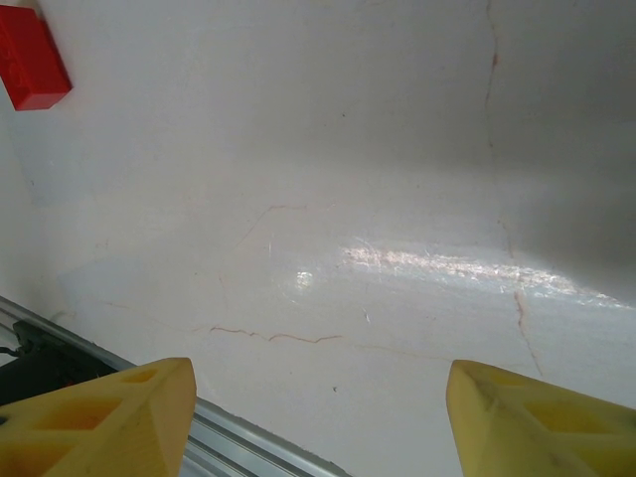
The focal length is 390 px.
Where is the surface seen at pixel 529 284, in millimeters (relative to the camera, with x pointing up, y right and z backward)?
(-15, 67, -123)

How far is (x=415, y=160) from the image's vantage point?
0.428 ft

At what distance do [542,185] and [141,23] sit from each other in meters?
0.186

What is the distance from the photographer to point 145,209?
233 millimetres

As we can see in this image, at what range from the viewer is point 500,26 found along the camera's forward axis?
0.105 m

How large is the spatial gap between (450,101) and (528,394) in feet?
0.276

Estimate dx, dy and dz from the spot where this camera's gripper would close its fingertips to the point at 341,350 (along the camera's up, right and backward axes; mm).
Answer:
(-18, 10, -85)

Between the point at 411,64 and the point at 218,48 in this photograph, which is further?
the point at 218,48

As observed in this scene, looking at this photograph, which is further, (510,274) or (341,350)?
(341,350)

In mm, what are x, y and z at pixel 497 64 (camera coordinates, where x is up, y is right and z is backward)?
(49, 51, -108)

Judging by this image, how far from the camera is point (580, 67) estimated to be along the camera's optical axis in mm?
98

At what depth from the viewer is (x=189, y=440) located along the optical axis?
0.308m

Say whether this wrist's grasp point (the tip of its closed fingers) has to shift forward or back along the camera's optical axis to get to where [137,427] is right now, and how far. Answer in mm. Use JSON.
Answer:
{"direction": "back", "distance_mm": 27}

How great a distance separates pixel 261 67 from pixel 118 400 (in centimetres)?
12.8

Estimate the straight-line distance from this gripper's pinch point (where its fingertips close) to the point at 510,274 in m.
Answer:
0.072

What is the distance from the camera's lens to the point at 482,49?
0.109 metres

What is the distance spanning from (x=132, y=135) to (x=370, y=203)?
0.148 metres

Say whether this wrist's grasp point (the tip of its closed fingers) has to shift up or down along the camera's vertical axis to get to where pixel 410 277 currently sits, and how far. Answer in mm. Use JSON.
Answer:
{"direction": "up", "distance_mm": 19}

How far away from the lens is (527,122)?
109 mm

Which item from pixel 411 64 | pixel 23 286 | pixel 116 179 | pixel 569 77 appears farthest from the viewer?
pixel 23 286

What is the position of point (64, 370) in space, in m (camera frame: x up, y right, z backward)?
(-0.134, -0.256, -0.393)

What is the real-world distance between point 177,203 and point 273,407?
0.129 metres

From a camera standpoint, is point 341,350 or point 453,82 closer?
point 453,82

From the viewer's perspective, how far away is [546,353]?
12.7 cm

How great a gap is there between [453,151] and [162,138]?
0.148 m

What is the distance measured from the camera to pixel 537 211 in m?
0.115

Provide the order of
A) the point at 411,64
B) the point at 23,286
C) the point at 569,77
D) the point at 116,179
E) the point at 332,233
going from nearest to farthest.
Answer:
the point at 569,77
the point at 411,64
the point at 332,233
the point at 116,179
the point at 23,286
